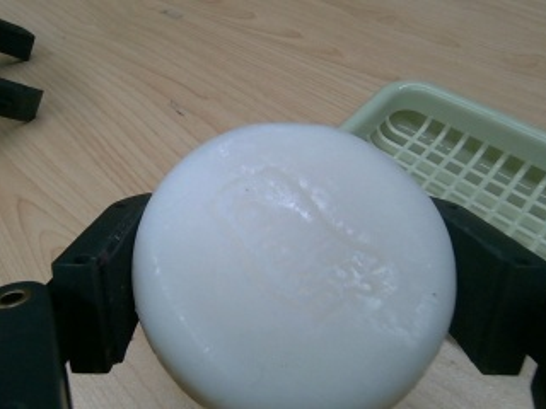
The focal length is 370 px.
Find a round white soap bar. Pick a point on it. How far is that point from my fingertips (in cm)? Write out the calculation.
Where the fingertips would meet: pixel (279, 225), depth ≈ 11.2 cm
Round white soap bar: pixel (294, 259), depth ≈ 6.9 cm
Forward = object depth - fingertip depth = 6.9 - 11.2 = -4.3 cm
Right of the fingertips ≈ -0.1 cm
Down from the fingertips ≈ 0.4 cm
Total distance = √(forward² + right² + down²) = √((-4.3)² + (-0.1)² + 0.4²) = 4.3 cm
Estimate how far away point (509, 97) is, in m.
0.224
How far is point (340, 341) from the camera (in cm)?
6.3
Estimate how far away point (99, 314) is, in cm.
6.7
